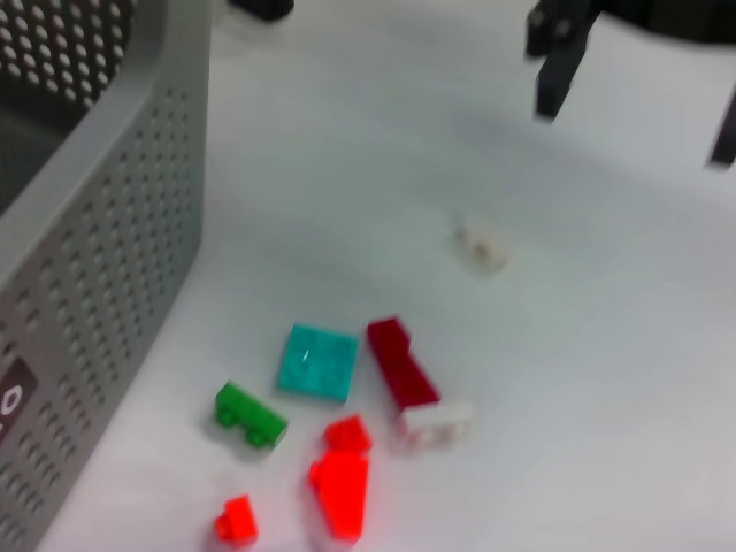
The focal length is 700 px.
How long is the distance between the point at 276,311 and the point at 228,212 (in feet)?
0.207

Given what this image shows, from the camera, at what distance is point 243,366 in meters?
0.318

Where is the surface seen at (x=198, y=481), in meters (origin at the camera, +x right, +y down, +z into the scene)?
(-0.066, 0.082, 0.288)

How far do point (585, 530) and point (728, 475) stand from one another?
0.266 ft

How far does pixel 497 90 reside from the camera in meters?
0.453

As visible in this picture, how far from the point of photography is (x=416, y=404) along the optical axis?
0.310 m

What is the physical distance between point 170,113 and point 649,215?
296 millimetres

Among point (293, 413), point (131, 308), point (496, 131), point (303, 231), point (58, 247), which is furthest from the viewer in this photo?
point (496, 131)

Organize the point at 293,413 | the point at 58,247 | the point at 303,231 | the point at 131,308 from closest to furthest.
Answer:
the point at 58,247
the point at 131,308
the point at 293,413
the point at 303,231

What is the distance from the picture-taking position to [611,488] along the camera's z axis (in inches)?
12.52

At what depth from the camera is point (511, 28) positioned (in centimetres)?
49.2

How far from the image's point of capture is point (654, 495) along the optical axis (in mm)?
320

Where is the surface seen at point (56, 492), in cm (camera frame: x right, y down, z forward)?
(-10.7, 7.5, 24.9)

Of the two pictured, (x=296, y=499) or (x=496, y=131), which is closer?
(x=296, y=499)

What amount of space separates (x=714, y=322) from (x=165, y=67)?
0.316 metres

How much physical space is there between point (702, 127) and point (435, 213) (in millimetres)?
211

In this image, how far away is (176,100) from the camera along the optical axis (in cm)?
23.1

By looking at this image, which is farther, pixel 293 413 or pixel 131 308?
pixel 293 413

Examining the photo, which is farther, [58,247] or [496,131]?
[496,131]

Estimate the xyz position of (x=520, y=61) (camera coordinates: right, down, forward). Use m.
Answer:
(0.107, -0.147, 0.473)

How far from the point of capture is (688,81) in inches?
19.45

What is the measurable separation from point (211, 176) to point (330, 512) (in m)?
0.188

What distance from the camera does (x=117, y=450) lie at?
0.949ft
